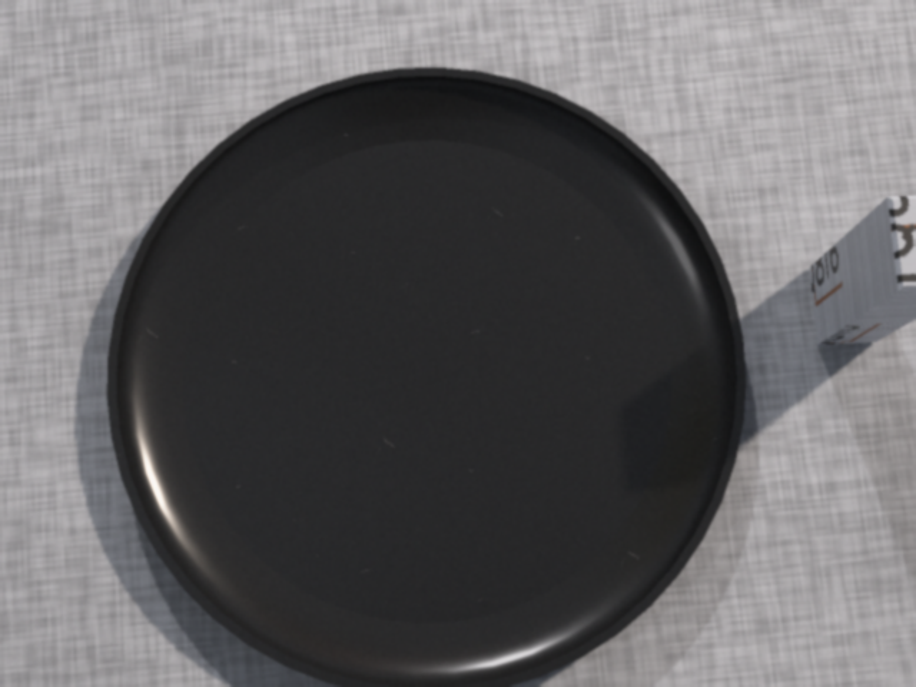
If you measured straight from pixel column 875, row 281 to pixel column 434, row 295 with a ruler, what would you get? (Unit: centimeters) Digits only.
10.1
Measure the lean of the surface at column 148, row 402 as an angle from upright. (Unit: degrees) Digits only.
68
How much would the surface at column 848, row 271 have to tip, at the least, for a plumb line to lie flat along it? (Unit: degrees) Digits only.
0
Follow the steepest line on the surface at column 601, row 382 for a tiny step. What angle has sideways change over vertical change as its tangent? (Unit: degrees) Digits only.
90
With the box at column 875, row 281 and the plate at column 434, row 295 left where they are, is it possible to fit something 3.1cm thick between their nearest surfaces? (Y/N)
N
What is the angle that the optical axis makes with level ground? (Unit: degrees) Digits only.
79
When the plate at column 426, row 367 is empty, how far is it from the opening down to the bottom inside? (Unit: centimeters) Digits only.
0.8
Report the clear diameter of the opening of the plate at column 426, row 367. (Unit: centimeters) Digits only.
14.3
